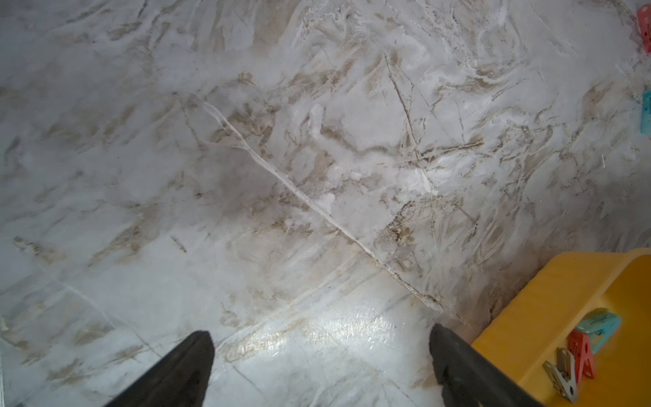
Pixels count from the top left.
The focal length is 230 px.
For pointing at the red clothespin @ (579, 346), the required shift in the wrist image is down.
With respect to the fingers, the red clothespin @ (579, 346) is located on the right.
